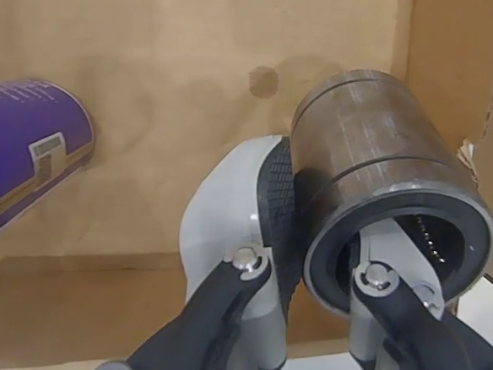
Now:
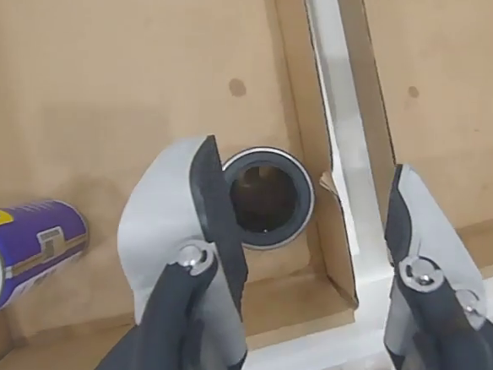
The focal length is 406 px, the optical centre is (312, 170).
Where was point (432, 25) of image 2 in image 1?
out of view
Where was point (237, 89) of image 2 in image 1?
out of view
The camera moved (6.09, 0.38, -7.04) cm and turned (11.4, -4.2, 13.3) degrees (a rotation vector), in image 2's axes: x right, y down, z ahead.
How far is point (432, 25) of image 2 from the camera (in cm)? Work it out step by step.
Same point in image 1: out of view, so can't triangulate
Depth ≈ 28.6 cm
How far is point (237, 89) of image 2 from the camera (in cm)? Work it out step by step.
Same point in image 1: out of view, so can't triangulate
Depth ≈ 26.3 cm
